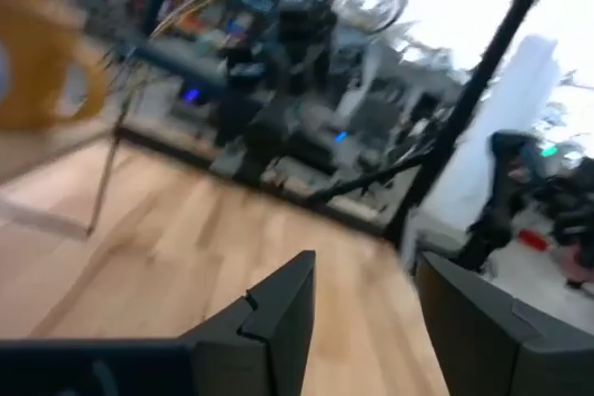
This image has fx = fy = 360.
**What is the depth gap between the gripper fingertips and the yellow mug, along the approach direction only? Measure in centimetres.**
20.1 cm

**What's the approach distance from the fingertips to the handle at (83, 59)? Measure in centimetres.**
22.9 cm

**The handle at (83, 59), relative to the gripper: left side or right side?**
left

**Which direction and how far sideways to align the fingertips with the yellow mug? Measure in centimetres.**
24.3 cm to the left

**Homework: in the wrist camera image, how far above or below the gripper axis is the handle at (83, 59)? Measure in centimetres.**
6.7 cm up

